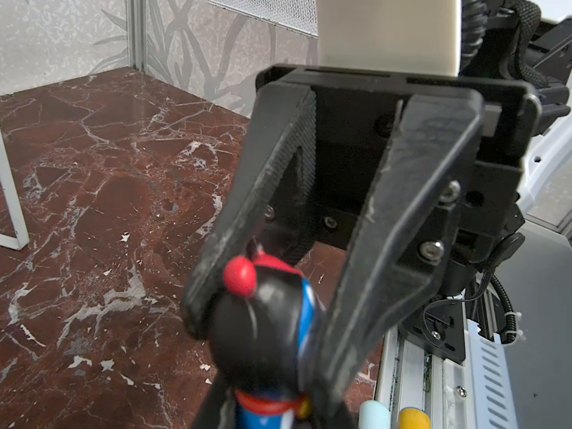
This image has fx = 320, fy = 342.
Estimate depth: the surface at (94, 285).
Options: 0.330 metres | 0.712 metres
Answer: 0.330 metres
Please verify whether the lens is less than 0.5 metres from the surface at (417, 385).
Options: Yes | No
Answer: Yes
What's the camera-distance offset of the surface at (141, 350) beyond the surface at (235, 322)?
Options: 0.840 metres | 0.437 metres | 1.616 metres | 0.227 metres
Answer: 0.227 metres
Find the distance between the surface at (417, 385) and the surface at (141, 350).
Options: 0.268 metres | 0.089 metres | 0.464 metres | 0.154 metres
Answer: 0.268 metres
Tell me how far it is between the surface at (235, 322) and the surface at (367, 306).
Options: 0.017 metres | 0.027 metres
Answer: 0.027 metres
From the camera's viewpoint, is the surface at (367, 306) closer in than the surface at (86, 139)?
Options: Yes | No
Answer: Yes
